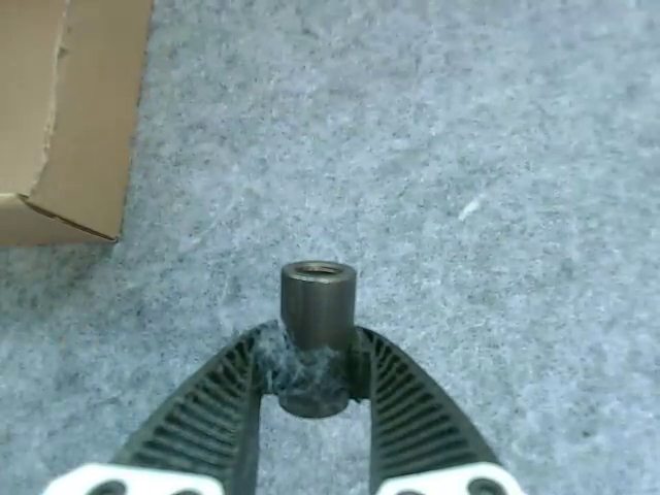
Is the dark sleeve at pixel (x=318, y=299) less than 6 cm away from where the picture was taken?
no
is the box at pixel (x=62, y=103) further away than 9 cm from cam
yes
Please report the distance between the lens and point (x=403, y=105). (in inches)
~7.6 in
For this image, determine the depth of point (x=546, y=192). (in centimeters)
~17.4 cm
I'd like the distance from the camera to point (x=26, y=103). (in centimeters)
~16.2 cm
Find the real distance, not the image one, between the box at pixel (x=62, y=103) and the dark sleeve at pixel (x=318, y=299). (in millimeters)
~129 mm
